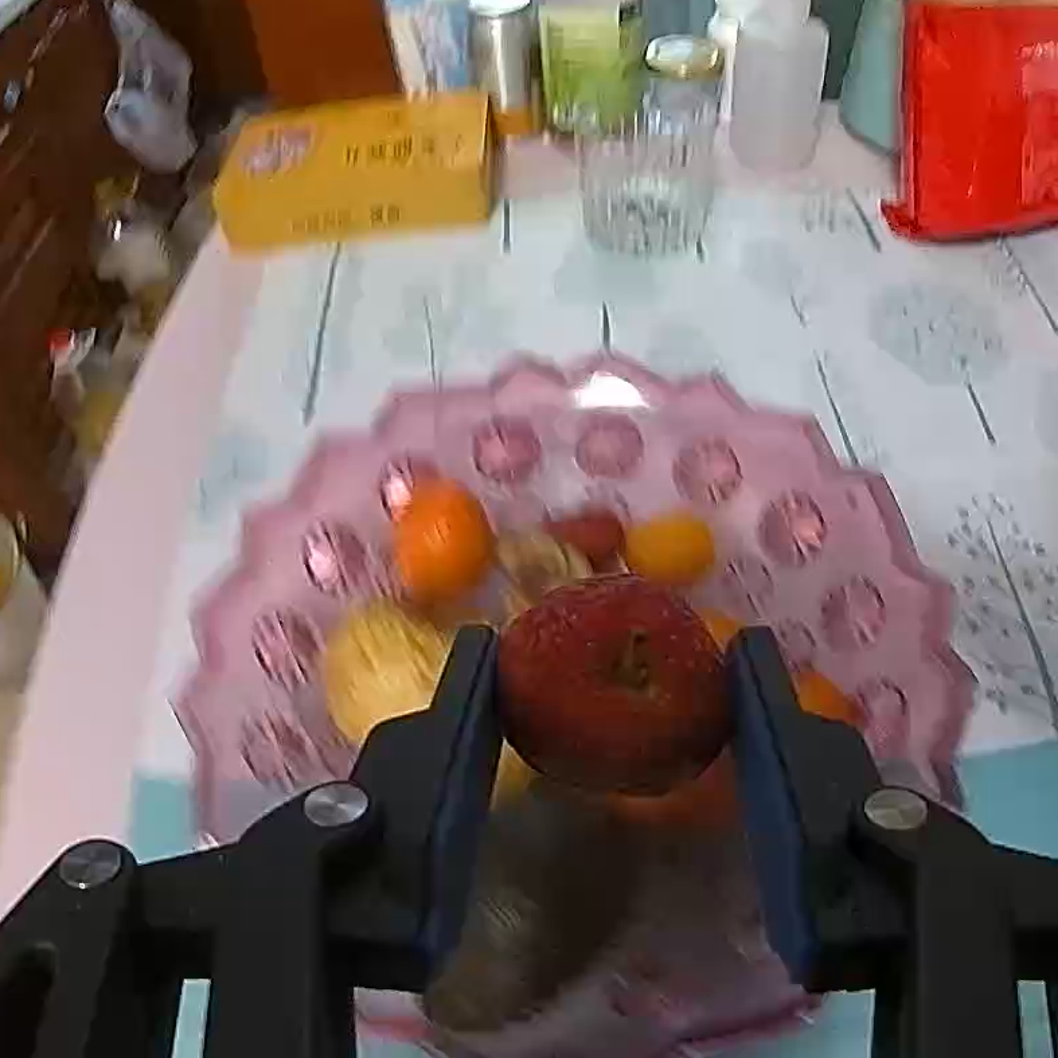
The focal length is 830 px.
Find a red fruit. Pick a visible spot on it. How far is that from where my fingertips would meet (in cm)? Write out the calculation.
Where the fingertips would meet: pixel (600, 660), depth ≈ 13.1 cm
Red fruit: pixel (609, 675), depth ≈ 10.8 cm
Forward = object depth - fingertip depth = 10.8 - 13.1 = -2.3 cm
Right of the fingertips ≈ 0.1 cm
Down from the fingertips ≈ -0.4 cm
Distance = sqrt(forward^2 + right^2 + down^2) = sqrt((-2.3)^2 + 0.1^2 + (-0.4)^2) = 2.3 cm
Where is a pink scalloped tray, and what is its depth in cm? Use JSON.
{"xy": [819, 561], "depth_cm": 31.9}
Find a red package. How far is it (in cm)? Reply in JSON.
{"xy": [1027, 112], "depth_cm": 44.2}
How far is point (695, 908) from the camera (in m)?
0.256
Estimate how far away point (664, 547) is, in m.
0.325
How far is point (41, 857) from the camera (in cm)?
27.8
